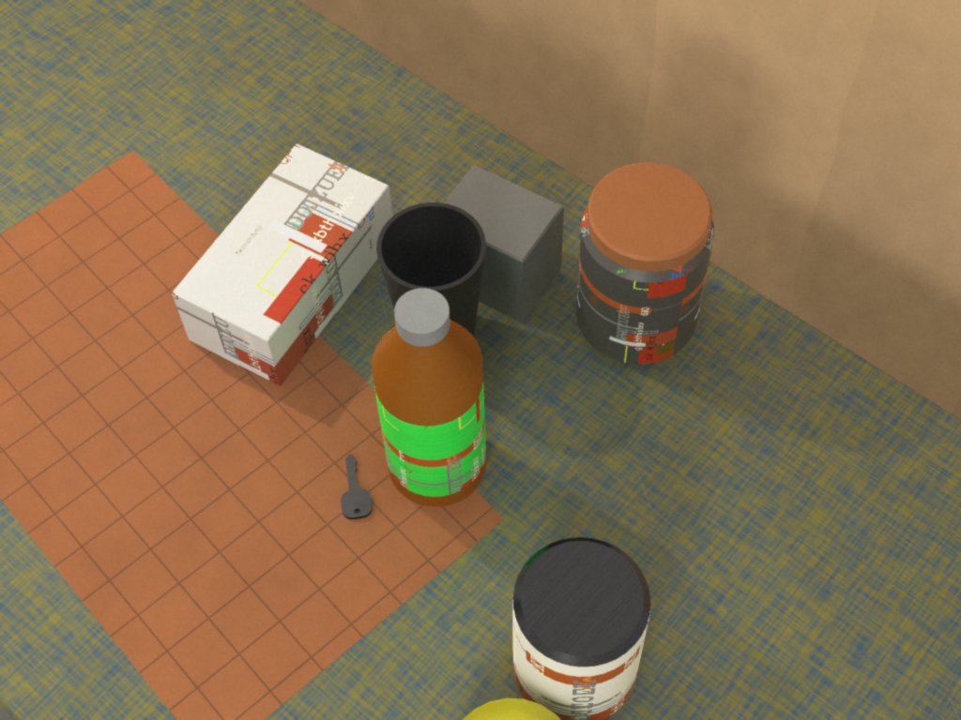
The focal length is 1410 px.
[request] Tell which is farther away: the bottle near (x=431, y=401) or the box near (x=284, y=264).
[reply] box
[request] How far away from the viewer does the jar near (x=643, y=262) sit (mm)? Digits only.
[reply] 858
[request] the surface at (x=437, y=20) further from lens than the surface at (x=736, y=72)
Answer yes or no.
[reply] yes
[request] the camera and the key near (x=355, y=494) less than 400 mm apart? Answer yes or no.
[reply] no
[request] Please report the distance between the lens and the surface at (x=474, y=268). (Unit: mm) Digits only.
[reply] 875
[request] Which is the more faraway one, the surface at (x=787, y=154) or the surface at (x=743, y=417)?
[reply] surface at (x=787, y=154)
